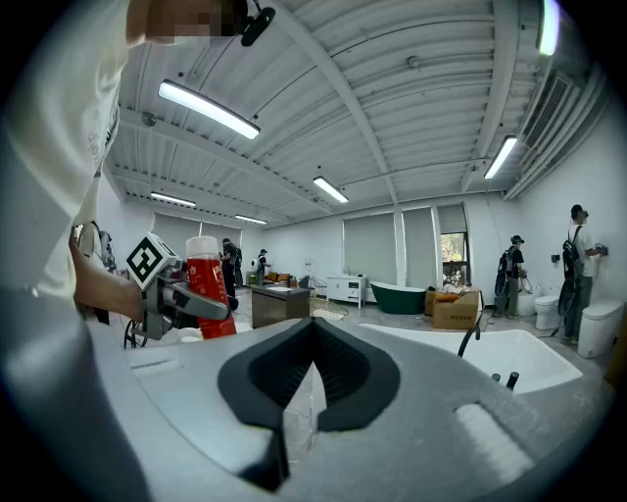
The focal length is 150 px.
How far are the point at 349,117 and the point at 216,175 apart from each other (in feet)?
8.731

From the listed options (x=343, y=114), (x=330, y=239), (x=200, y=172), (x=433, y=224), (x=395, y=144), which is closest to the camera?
(x=343, y=114)

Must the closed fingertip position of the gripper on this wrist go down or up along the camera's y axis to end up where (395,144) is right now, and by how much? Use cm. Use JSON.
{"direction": "up", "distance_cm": 158.3}

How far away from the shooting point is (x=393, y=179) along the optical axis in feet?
8.752

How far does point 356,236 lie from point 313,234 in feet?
4.619

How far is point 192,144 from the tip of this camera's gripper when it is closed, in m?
2.547

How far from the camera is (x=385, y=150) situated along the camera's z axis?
74.99 inches

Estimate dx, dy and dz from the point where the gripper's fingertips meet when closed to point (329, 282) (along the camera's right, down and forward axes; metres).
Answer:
(0.457, 0.846, 3.754)

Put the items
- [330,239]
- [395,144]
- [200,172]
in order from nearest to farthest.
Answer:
1. [395,144]
2. [200,172]
3. [330,239]

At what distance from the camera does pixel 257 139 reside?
68.80 inches

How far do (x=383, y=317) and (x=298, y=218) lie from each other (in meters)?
3.977

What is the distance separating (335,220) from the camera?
14.726 ft

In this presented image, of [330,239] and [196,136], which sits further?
[330,239]

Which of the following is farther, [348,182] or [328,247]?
[328,247]

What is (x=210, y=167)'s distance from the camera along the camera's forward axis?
2.250 m

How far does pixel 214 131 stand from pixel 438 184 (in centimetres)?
423.2

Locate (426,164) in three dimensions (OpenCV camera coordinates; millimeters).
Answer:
(1987, -1479, 2006)

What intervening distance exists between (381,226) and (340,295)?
2.127m

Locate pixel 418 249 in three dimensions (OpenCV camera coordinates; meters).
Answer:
(2.609, 0.013, 3.201)

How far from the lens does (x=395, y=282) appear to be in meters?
3.467

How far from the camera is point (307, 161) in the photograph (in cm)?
228.5

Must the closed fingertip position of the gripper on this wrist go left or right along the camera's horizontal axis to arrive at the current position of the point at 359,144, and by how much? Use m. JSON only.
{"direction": "right", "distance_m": 0.680}

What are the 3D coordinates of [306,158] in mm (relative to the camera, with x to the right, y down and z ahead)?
(-106, -1484, 2210)

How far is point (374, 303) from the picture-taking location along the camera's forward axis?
144.72 inches

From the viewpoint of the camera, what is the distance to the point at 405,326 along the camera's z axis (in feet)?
6.975

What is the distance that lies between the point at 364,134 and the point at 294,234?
162.66 inches

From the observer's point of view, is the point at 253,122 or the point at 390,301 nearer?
the point at 253,122
